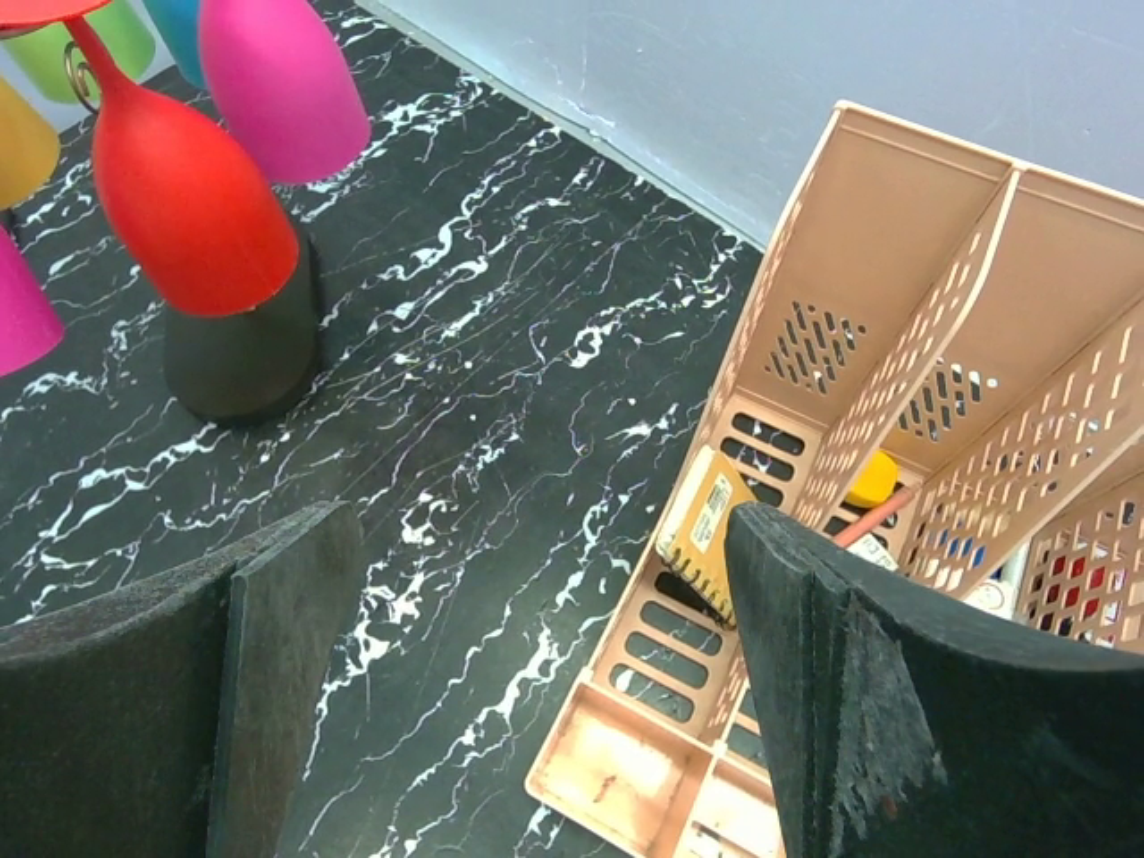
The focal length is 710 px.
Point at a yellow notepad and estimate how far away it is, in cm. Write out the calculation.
Pixel: (689, 544)
Edges: (694, 586), (716, 450)
Apparent size = sqrt((716 - 694)^2 + (586 - 450)^2) = 138 px
Actual size ≈ 8.6 cm
Depth = focal length * actual size / apparent size = 710 * 8.6 / 138 = 44.2 cm
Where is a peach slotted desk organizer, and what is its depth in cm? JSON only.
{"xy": [900, 290], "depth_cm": 38.6}
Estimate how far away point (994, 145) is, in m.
0.466
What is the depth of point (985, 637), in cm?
7.5
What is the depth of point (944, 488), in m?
0.481
